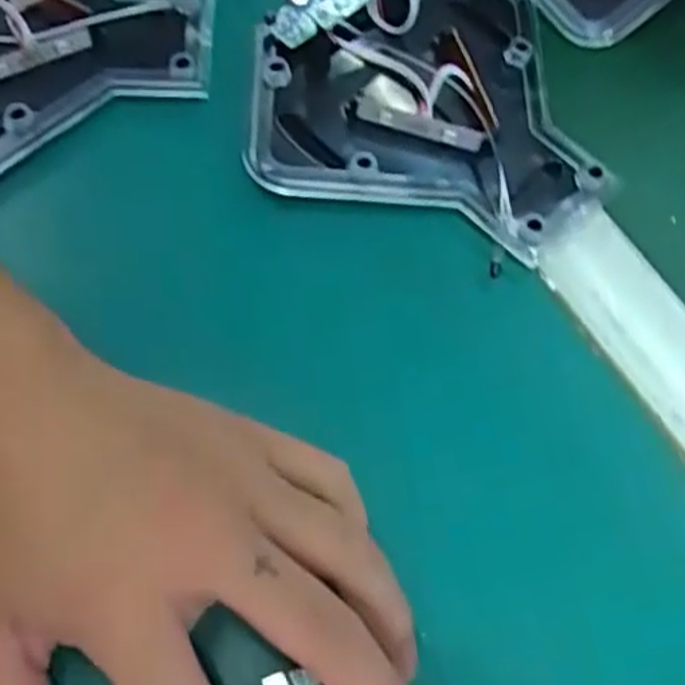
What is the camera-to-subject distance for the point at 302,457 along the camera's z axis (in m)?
0.260

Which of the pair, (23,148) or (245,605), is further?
(23,148)

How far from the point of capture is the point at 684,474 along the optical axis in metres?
0.305

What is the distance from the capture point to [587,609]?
31.2 centimetres

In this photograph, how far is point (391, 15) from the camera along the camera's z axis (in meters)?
0.364

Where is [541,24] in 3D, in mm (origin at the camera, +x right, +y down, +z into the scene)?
(89, -141, 384)

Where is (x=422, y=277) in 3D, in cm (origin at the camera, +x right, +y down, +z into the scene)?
(3.1, -2.5, 33.0)

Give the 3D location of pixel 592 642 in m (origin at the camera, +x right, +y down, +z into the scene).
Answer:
(0.088, 0.105, 0.308)

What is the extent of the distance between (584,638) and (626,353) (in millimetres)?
103

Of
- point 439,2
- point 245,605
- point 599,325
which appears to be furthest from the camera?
point 439,2

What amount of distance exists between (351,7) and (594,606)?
0.249m

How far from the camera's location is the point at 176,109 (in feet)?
1.168

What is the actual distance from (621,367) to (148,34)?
0.233 metres

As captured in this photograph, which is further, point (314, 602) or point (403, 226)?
point (403, 226)

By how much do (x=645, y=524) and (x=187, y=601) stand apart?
0.170 metres

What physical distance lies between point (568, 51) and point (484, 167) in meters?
0.094

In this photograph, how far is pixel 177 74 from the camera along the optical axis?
1.129 feet

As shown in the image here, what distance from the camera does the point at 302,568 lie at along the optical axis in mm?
236

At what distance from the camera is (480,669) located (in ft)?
1.047

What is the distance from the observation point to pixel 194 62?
35.2cm

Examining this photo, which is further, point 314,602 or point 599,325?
point 599,325

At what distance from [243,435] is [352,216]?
112 millimetres

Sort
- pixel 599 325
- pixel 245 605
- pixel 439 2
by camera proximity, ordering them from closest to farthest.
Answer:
pixel 245 605 → pixel 599 325 → pixel 439 2
